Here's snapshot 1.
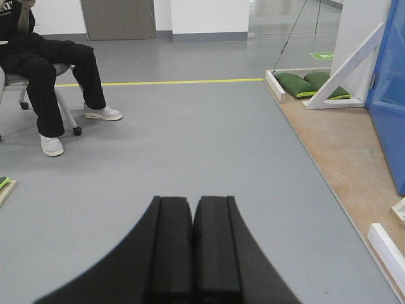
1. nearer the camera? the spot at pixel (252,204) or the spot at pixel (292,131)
the spot at pixel (252,204)
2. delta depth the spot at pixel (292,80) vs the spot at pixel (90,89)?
approximately 1.6 ft
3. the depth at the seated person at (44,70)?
approximately 5.4 ft
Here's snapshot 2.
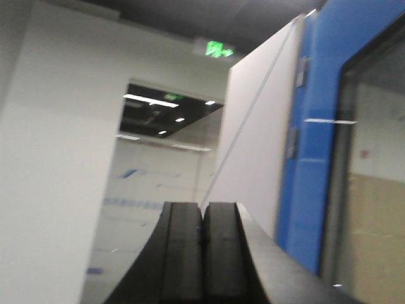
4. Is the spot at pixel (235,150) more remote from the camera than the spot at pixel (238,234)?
yes
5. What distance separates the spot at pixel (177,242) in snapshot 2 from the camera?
approximately 0.3 ft
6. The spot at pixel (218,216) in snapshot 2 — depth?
approximately 0.4 ft
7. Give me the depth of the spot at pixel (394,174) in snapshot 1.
approximately 5.0 ft
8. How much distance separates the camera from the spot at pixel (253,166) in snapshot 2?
approximately 3.8 ft
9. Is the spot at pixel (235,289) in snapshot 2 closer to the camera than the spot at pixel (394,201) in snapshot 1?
yes
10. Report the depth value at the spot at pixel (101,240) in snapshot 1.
approximately 4.2 ft
